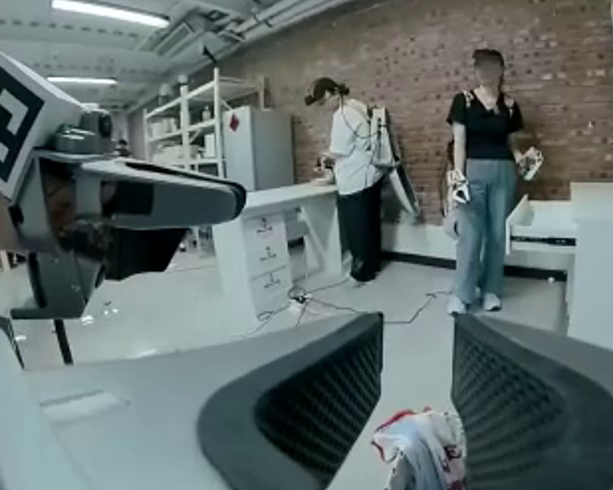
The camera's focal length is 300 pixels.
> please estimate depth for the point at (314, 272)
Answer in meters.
approx. 2.71 m
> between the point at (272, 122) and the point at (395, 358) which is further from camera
the point at (272, 122)
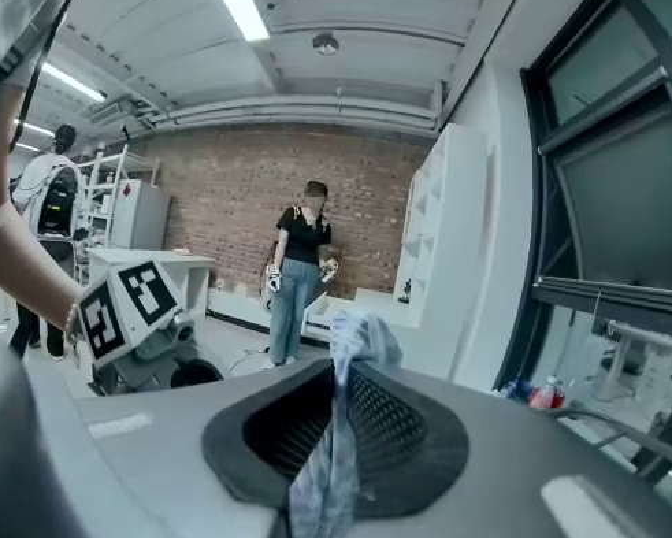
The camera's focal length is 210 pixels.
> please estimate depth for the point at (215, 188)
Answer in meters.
approx. 2.30 m
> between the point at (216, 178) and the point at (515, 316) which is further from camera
the point at (216, 178)
